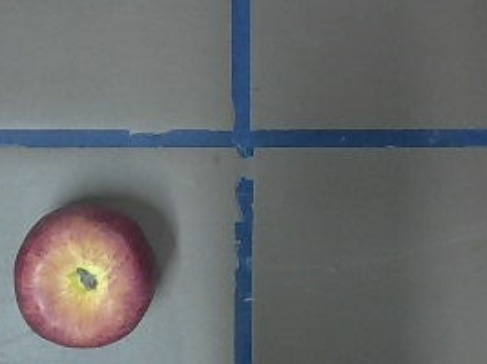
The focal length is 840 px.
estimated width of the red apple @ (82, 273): 0.063 m.
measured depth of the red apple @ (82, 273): 0.380 m.
